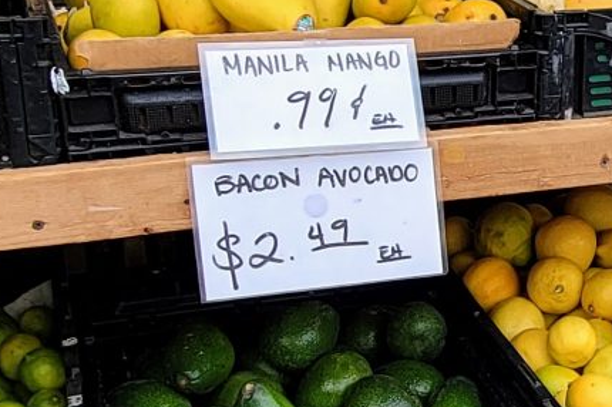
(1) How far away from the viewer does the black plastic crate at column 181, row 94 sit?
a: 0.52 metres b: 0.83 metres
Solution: b: 0.83 metres
